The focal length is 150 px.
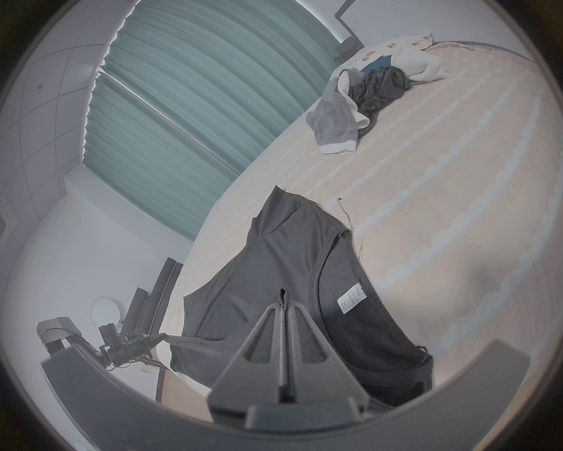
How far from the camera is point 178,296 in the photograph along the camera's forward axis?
2.265ft

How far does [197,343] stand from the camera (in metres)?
0.28

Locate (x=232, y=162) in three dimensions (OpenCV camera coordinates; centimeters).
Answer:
(-55.3, -72.1, 161.8)

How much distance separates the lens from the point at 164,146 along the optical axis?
4.631 feet

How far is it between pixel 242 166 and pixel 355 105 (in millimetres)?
1563

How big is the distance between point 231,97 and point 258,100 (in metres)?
0.27

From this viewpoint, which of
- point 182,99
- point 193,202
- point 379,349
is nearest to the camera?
point 379,349

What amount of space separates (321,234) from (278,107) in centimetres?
154.9

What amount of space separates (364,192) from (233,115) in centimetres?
161.6

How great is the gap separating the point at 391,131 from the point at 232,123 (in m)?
1.57

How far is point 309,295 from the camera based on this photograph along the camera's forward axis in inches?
7.23

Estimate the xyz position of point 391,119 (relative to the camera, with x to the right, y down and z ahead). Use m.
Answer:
(0.240, -0.230, 0.245)

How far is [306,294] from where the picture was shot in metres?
0.19

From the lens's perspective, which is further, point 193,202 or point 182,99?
point 193,202

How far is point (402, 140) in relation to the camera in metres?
0.20

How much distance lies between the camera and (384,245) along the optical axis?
15.2 cm

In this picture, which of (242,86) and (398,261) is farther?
(242,86)

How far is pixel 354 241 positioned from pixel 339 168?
0.18 m

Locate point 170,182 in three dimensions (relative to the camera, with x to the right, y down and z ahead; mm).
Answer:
(-1493, -583, 1734)

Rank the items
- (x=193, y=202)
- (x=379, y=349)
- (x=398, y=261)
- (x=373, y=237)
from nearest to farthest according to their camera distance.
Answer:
1. (x=379, y=349)
2. (x=398, y=261)
3. (x=373, y=237)
4. (x=193, y=202)

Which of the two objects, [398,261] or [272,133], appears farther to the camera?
[272,133]

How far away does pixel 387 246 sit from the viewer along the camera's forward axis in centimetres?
14.9

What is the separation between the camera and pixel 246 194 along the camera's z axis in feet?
2.37
